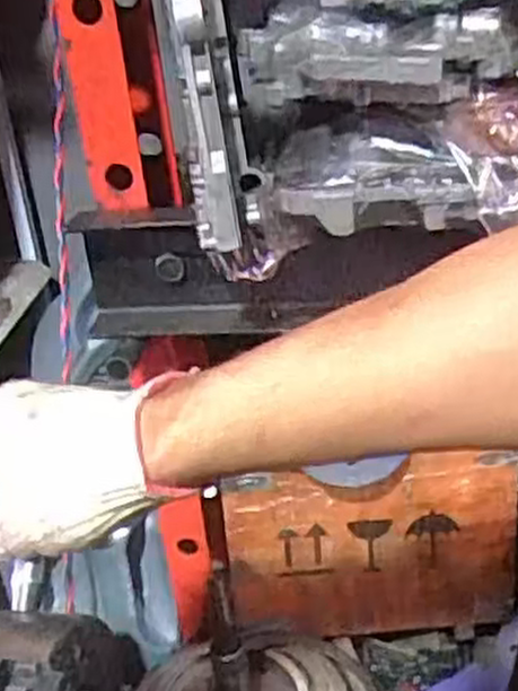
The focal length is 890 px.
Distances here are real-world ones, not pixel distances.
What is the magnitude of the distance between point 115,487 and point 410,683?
0.662 meters

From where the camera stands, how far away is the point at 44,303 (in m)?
1.183

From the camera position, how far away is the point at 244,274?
68.2cm

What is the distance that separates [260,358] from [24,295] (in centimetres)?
83.1

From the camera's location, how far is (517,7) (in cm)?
54.0

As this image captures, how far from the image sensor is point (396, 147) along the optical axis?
0.581m

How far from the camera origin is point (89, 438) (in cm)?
39.8

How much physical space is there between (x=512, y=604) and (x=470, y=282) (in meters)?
0.652

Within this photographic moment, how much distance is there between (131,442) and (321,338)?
3.68 inches

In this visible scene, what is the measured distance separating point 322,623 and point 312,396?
0.604 m

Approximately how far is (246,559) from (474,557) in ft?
0.750

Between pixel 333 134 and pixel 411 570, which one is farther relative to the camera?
pixel 411 570

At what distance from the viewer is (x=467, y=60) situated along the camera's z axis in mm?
534

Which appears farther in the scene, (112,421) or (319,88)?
(319,88)

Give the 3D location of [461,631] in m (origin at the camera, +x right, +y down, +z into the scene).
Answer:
(0.211, 0.298, 0.924)

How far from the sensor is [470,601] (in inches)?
35.68

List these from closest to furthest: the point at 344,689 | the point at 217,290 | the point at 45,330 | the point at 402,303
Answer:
1. the point at 402,303
2. the point at 217,290
3. the point at 344,689
4. the point at 45,330

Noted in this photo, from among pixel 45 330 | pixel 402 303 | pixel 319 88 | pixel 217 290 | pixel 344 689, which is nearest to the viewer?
pixel 402 303

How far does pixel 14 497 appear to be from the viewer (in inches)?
15.74

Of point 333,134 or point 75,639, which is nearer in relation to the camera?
point 75,639

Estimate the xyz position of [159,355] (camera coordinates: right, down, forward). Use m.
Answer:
(-0.089, 0.009, 0.811)

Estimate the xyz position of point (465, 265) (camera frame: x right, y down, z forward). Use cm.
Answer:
(8.4, -3.2, 36.2)

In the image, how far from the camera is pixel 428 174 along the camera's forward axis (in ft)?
1.863
